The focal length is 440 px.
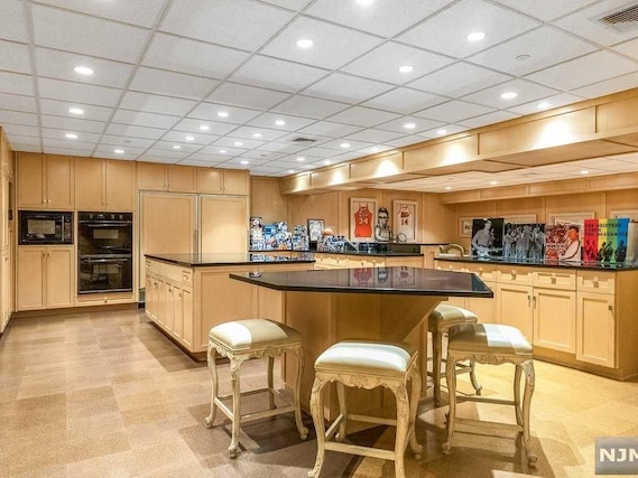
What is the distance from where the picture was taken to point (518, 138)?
463 cm

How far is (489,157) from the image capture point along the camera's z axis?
196 inches

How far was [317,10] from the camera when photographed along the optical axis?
250 centimetres

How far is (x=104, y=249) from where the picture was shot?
7188 millimetres

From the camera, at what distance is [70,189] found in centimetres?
696

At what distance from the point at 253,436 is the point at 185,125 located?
3692 millimetres

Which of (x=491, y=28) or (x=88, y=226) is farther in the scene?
(x=88, y=226)

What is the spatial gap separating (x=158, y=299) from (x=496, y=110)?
4.43 meters

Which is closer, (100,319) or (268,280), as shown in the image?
(268,280)

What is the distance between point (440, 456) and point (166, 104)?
3825 mm

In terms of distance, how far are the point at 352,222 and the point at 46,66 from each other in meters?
7.27

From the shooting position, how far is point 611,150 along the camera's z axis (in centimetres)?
436

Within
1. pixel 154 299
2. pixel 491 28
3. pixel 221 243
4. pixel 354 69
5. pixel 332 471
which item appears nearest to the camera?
pixel 332 471

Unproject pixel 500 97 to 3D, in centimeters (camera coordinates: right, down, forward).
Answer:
(166, -129, 397)

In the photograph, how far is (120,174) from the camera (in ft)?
24.1

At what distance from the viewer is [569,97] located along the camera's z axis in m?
3.91

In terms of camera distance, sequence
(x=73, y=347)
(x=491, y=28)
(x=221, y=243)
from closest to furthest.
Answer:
(x=491, y=28) → (x=73, y=347) → (x=221, y=243)

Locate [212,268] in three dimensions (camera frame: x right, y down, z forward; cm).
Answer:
(-104, 28, 427)

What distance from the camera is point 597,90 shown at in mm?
3683

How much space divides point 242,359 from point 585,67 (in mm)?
3221

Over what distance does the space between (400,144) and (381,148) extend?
1.13 feet

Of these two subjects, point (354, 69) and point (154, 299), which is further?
point (154, 299)

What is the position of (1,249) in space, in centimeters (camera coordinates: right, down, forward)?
(-371, 12, 516)
